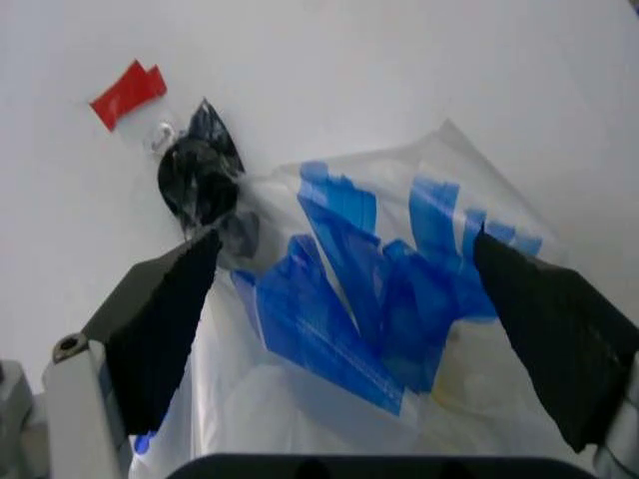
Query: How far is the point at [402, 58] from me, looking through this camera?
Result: Maybe 33.0 centimetres.
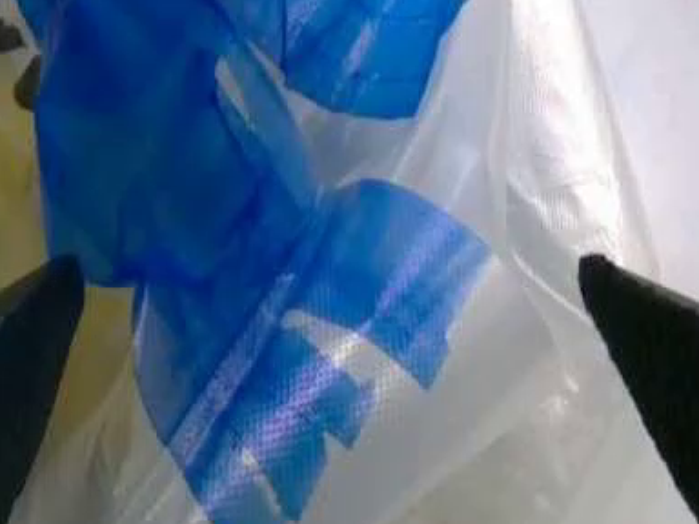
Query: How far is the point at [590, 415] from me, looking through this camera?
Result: Maybe 20.4 centimetres.
